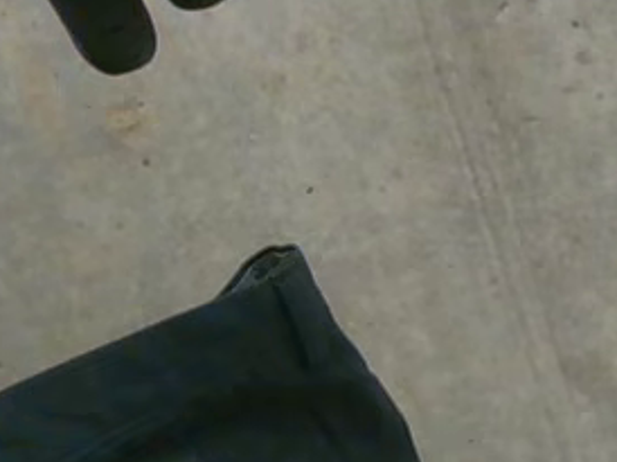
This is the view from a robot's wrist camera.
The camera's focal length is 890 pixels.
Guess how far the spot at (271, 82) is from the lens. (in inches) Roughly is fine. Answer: It's roughly 27 inches from the lens.
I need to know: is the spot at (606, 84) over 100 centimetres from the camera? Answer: Nope.
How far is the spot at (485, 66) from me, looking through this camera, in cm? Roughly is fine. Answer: About 70 centimetres from the camera.
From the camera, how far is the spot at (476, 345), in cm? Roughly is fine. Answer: The spot at (476, 345) sits about 70 centimetres away.
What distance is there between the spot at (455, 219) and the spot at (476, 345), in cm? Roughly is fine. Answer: It's about 10 centimetres.
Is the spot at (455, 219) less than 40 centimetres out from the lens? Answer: Nope.
